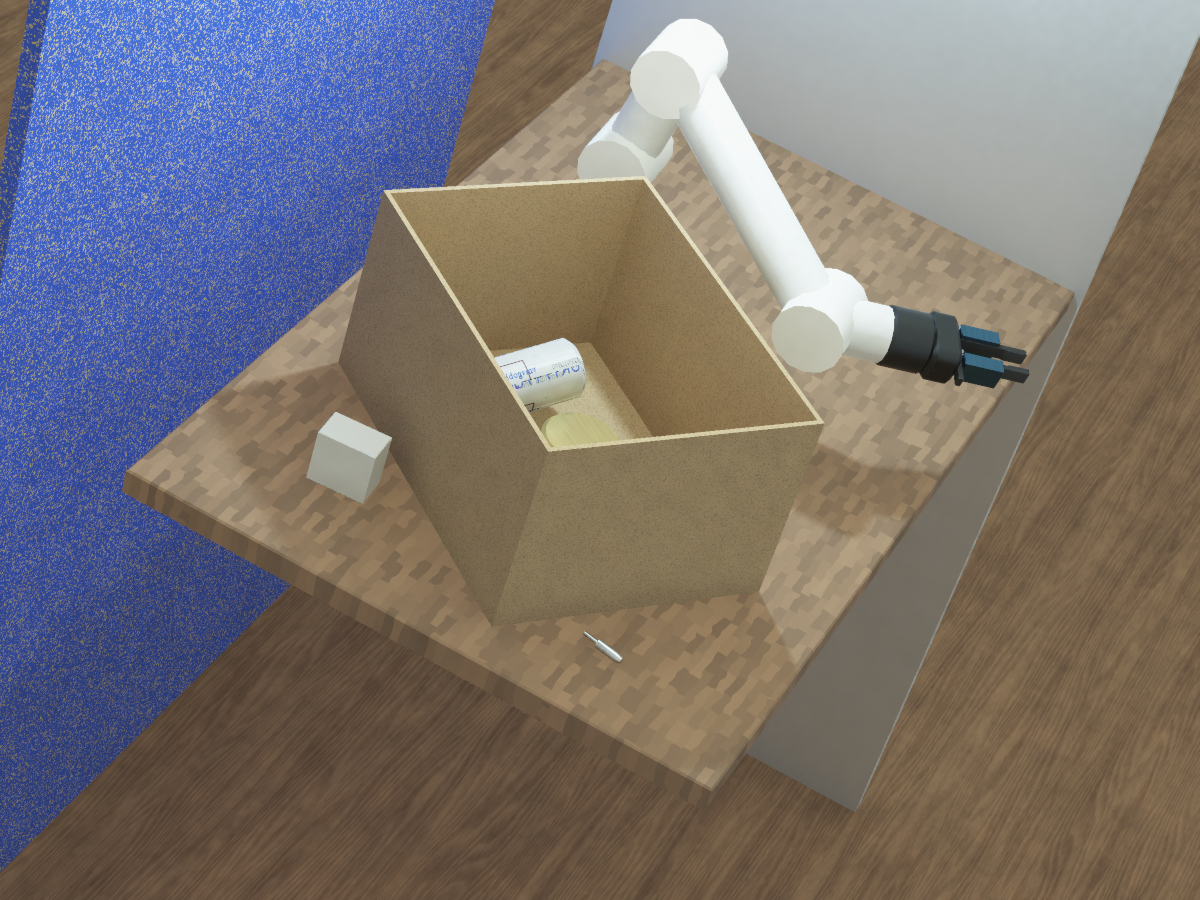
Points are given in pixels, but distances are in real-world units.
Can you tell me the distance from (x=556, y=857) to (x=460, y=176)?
152.8 centimetres

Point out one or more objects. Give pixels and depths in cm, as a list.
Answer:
- block (348, 457): 301.7 cm

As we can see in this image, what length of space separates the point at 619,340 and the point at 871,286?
417 millimetres

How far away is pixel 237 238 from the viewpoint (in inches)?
135.66

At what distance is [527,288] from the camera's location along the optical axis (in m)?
3.247

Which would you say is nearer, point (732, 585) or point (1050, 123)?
point (732, 585)

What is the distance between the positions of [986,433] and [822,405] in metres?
0.518

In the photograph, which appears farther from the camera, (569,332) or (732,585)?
(569,332)

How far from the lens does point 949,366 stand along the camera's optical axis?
321.0cm

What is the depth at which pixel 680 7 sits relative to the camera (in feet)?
12.243

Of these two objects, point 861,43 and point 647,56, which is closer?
point 647,56

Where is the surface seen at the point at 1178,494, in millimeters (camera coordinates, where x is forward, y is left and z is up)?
(4990, -930, -72)

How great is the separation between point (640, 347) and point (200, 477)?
510 mm

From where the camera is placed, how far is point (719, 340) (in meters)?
3.109

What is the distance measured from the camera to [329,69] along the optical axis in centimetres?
345.5

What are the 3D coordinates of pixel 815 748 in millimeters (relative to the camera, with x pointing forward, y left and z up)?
(4191, -291, -403)

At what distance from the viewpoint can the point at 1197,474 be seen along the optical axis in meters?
5.047

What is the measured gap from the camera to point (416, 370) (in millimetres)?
3045
